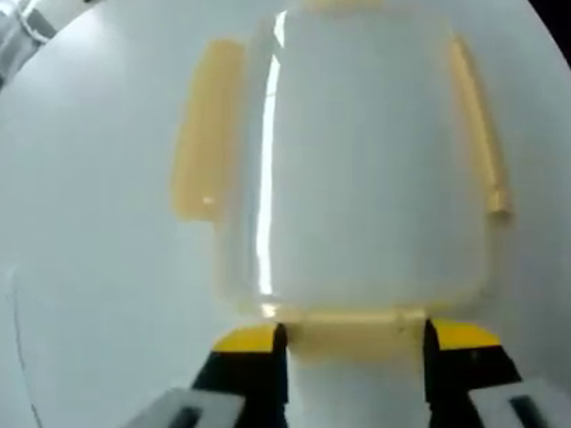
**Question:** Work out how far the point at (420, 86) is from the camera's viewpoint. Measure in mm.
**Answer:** 138 mm

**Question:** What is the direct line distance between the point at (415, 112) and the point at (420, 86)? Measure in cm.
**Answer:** 1.8 cm

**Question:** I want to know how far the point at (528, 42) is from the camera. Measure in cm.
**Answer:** 13.1 cm

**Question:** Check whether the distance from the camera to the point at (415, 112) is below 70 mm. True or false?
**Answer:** false

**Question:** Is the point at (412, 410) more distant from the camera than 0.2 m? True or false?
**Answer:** false

